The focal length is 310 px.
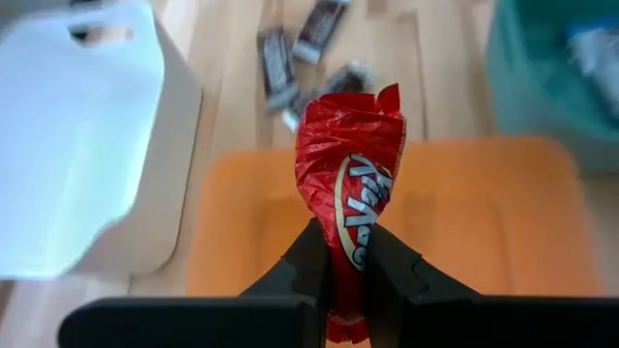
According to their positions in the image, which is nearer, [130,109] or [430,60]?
[430,60]

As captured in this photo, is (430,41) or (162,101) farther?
(430,41)

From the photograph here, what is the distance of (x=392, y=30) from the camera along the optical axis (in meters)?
0.267

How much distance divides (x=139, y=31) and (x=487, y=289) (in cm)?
30.7

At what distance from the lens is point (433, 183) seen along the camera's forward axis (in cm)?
20.2

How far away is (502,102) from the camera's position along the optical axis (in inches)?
7.61

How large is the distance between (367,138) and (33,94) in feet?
1.011

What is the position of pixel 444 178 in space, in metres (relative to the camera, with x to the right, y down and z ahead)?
(0.082, 0.001, 0.194)

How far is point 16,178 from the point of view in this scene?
0.246 m

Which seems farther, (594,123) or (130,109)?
(130,109)

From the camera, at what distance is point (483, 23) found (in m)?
0.250

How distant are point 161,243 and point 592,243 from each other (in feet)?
0.900

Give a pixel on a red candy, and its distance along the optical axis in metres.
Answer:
(350, 184), 0.085 metres

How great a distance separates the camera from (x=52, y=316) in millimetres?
243

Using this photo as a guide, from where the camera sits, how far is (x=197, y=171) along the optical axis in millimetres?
259

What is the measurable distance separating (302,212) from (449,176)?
0.101 meters

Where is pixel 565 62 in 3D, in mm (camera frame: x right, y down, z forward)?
(180, -82, 221)

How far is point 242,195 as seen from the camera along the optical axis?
0.674 ft
